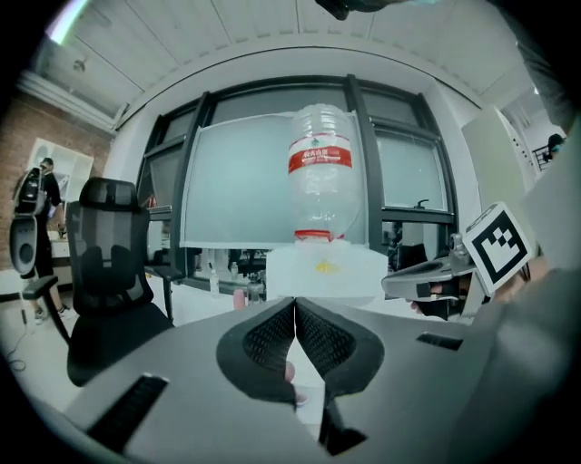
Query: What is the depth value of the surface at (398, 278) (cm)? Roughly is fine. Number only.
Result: 15
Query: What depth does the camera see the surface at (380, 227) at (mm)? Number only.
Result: 867
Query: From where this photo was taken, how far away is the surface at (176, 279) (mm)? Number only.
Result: 440
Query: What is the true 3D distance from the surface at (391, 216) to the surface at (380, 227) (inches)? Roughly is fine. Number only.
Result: 5
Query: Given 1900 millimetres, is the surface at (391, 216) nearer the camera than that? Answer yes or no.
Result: Yes.
